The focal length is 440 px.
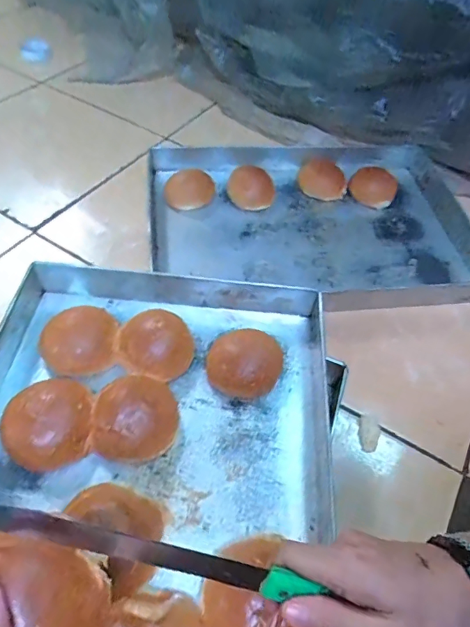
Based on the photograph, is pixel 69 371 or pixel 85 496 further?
pixel 69 371

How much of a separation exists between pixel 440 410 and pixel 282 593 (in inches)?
18.28

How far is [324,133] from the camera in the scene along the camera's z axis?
40.53 inches

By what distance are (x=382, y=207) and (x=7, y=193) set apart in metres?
0.75

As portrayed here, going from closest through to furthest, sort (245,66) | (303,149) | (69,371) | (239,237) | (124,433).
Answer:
(124,433) < (69,371) < (239,237) < (303,149) < (245,66)

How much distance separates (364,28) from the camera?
0.82 meters

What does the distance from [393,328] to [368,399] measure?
13.8 cm

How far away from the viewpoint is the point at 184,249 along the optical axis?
788 millimetres

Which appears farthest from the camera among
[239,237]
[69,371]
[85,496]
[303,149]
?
[303,149]

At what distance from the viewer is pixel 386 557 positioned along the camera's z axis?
0.28 metres

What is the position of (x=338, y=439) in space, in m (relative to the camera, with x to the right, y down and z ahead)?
(0.143, 0.174, 0.608)

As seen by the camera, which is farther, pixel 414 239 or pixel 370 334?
pixel 414 239

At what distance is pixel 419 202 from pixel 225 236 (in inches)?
16.99

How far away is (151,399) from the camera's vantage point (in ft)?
1.72

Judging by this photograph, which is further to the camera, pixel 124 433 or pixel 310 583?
pixel 124 433

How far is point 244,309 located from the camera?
64.9cm

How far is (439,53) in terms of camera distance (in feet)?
2.67

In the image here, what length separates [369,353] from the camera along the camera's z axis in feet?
2.34

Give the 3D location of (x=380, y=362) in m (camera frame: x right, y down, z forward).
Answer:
(0.233, 0.079, 0.706)

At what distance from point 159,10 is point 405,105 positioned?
26.92 inches

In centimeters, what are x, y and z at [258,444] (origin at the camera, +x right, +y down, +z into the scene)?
(2.8, 15.8, 53.1)

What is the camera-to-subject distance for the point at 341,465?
1.954ft

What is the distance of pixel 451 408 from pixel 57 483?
550 millimetres
